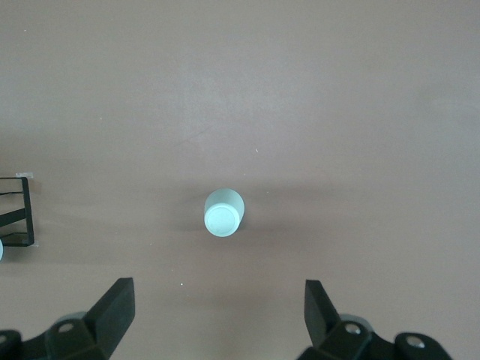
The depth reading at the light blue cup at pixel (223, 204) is forty-six centimetres.
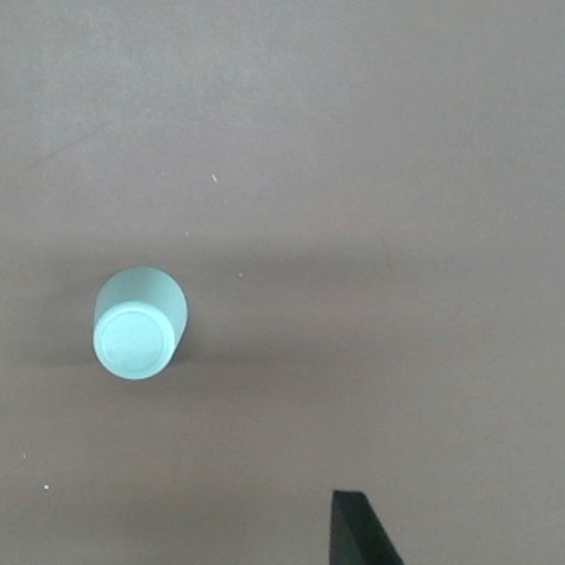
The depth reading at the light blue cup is forty-five centimetres.
